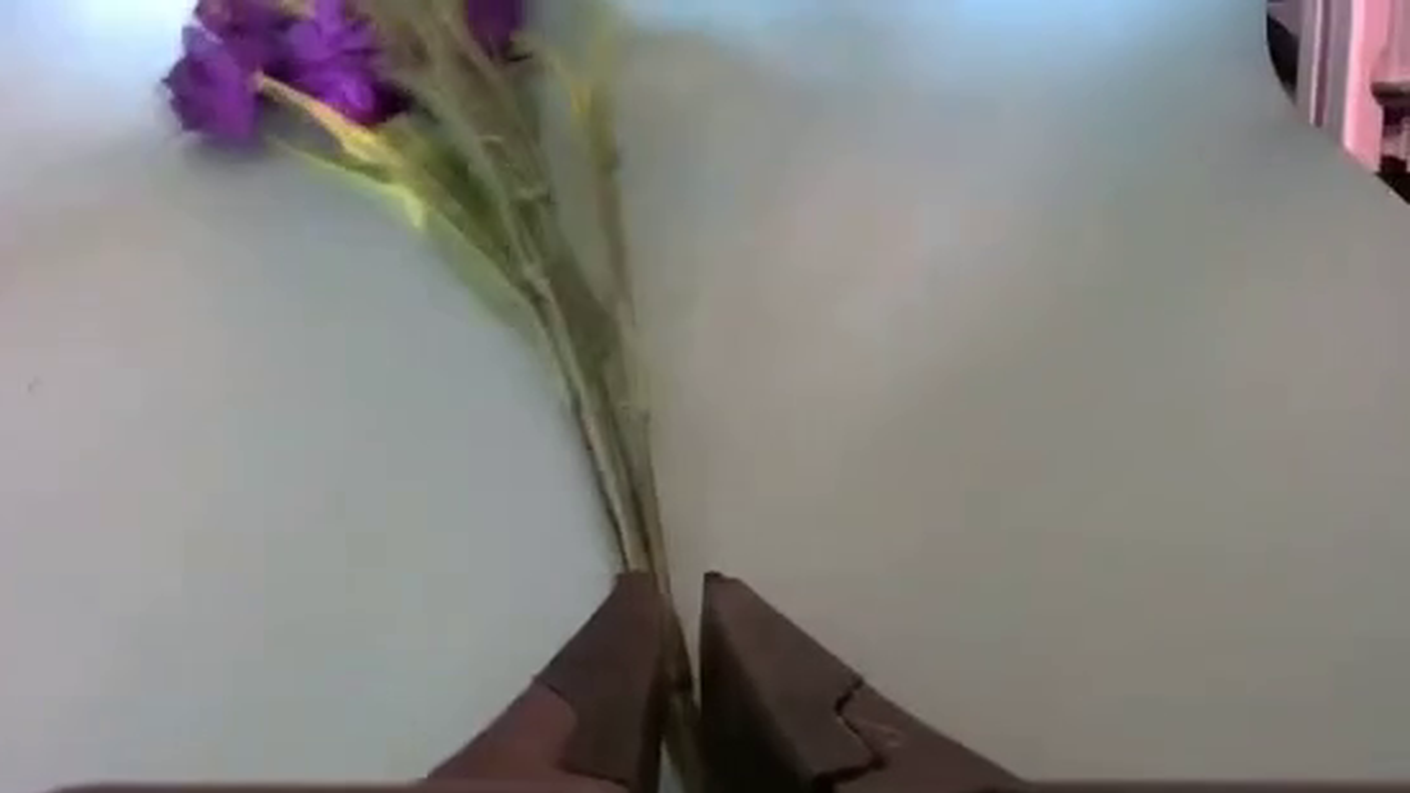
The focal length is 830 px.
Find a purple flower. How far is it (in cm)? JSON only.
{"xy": [213, 90], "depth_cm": 22.3}
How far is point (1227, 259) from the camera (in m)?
0.160
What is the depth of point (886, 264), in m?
0.167
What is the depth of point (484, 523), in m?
0.131
